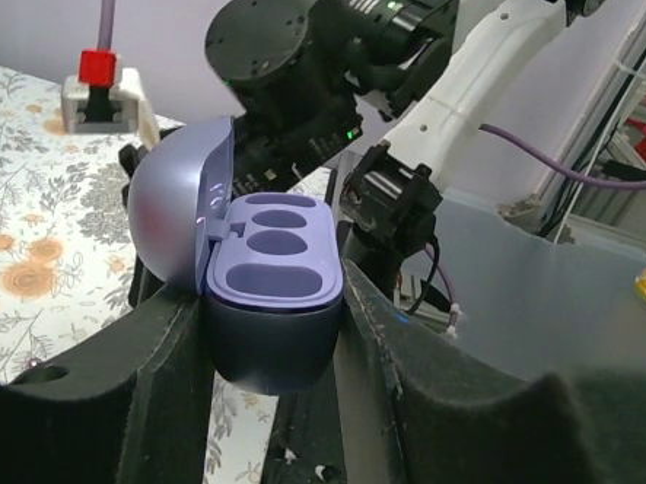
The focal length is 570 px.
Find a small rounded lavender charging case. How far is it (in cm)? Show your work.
Pixel: (257, 255)
Opposite edges: (167, 136), (326, 365)
Size in pixels = sqrt((326 - 167)^2 + (365 - 136)^2) = 279 px
Physical size ≈ 5.7 cm
Depth = focal length * physical size / size in pixels = 570 * 5.7 / 279 = 11.6 cm
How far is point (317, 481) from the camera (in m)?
0.406
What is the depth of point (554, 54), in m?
0.729
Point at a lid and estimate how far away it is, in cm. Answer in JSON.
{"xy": [183, 182], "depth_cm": 10.9}
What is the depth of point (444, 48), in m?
0.351
